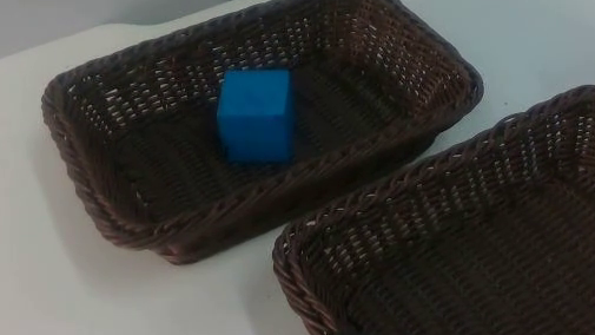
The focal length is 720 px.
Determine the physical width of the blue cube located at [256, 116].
The breadth of the blue cube located at [256, 116] is about 5.4cm.
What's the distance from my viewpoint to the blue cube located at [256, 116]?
From the lens, the blue cube located at [256, 116] is about 51.3cm away.
